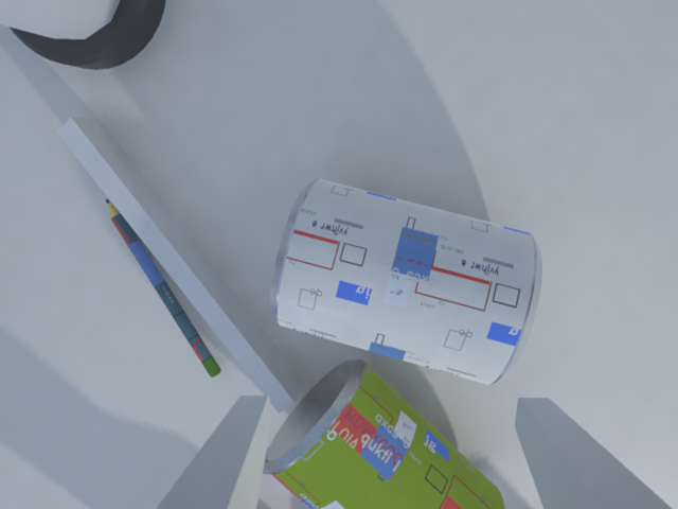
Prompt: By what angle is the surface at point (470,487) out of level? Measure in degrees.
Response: 72°

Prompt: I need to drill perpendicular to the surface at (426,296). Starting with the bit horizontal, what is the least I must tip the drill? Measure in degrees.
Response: 81°

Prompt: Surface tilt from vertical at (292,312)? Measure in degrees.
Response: 60°

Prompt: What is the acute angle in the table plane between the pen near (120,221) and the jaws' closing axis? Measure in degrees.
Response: 60°

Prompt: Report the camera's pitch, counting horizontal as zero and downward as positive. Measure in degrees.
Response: 74°

